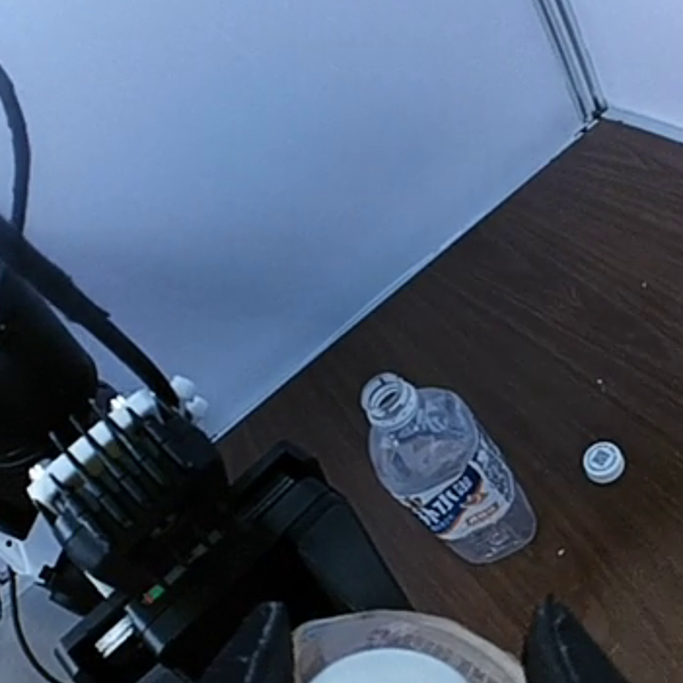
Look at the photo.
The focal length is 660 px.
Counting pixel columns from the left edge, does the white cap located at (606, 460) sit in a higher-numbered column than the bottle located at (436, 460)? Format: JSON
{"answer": "yes"}
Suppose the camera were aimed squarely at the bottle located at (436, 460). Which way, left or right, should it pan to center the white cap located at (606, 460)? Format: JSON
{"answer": "right"}
